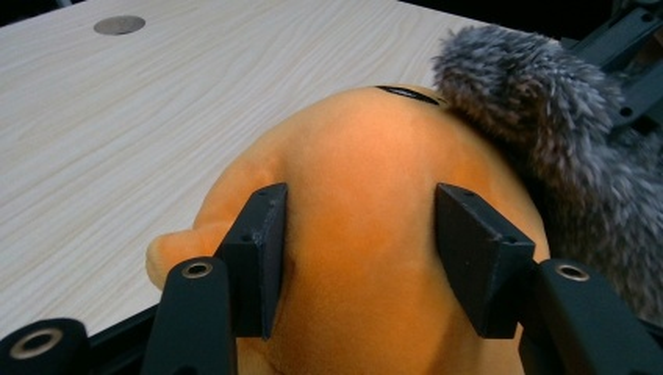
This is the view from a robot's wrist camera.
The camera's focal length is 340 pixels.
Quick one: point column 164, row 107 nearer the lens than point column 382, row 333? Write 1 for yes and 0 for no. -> 0
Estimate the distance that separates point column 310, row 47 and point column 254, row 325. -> Going straight from point column 310, row 47 to point column 254, row 325 covers 32.2 cm.
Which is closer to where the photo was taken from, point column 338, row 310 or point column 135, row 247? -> From the camera's viewpoint, the closer of point column 338, row 310 and point column 135, row 247 is point column 338, row 310.
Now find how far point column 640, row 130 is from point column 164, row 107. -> Taking depth into account, point column 164, row 107 and point column 640, row 130 are 28.4 cm apart.
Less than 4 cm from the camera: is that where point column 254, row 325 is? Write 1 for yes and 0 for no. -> 0
